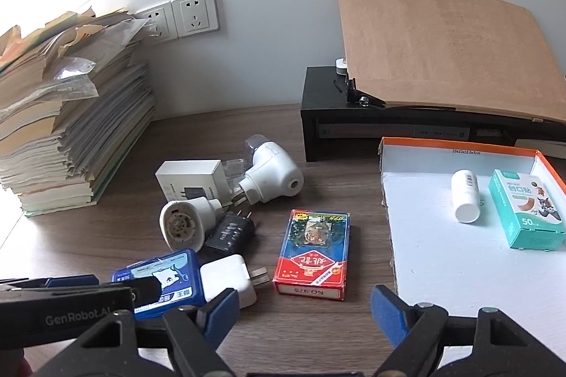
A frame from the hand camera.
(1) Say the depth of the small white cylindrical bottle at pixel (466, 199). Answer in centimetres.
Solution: ~26.9 centimetres
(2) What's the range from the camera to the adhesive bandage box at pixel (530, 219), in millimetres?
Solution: ~239 millimetres
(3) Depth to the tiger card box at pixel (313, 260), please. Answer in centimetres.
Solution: ~25.1 centimetres
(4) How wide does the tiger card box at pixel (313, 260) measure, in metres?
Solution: ~0.057 metres
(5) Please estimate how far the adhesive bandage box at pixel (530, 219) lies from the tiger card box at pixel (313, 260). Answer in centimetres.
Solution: ~22.5 centimetres
